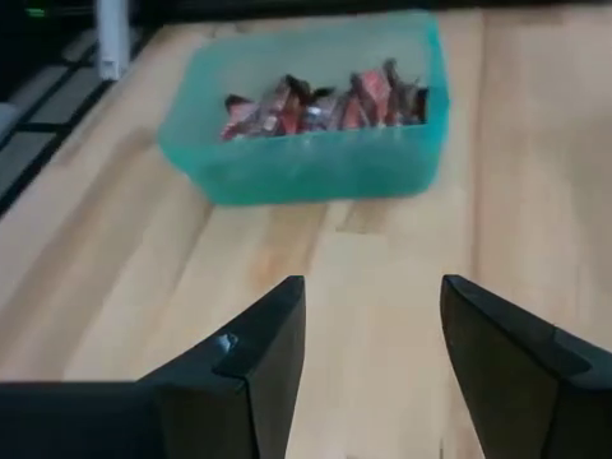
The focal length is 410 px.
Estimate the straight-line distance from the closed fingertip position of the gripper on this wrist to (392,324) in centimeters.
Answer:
13.3

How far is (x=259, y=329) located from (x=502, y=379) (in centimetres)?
4.5

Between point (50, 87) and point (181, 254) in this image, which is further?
point (50, 87)

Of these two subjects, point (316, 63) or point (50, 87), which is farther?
point (50, 87)

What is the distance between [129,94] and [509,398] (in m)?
0.465

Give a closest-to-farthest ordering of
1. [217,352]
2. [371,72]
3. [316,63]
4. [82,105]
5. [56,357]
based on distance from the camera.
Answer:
[217,352], [56,357], [371,72], [316,63], [82,105]

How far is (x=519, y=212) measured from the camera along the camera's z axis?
0.835 ft

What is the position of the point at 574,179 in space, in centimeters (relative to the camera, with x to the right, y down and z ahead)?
(17.8, -3.3, 25.8)

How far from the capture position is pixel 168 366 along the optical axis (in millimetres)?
65

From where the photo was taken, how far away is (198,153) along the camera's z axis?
262 mm

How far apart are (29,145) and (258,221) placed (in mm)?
277

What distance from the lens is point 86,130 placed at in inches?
16.64

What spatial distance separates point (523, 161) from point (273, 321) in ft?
0.858

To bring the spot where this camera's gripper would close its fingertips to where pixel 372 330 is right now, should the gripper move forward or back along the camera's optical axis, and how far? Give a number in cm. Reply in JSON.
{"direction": "forward", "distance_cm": 12.5}

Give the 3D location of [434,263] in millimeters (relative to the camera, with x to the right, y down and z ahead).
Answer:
(78, 21, 248)

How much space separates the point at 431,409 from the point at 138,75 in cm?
44.3

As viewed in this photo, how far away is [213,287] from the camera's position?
0.908 ft

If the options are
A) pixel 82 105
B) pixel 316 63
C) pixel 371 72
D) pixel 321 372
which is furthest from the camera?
pixel 82 105

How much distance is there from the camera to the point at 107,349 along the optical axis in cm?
26.8

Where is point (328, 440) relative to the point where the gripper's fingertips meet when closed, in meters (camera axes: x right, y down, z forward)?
(-0.010, 0.087, 0.098)

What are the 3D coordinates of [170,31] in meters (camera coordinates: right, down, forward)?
(-0.163, -0.240, 0.517)

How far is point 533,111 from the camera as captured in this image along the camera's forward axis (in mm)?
302

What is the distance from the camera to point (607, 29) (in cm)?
33.9

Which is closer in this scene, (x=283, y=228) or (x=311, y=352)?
(x=311, y=352)

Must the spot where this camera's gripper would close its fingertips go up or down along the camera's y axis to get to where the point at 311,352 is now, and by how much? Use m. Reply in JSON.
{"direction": "down", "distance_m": 0.051}

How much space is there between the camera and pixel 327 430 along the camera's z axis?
20.8cm

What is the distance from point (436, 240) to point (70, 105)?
0.411m
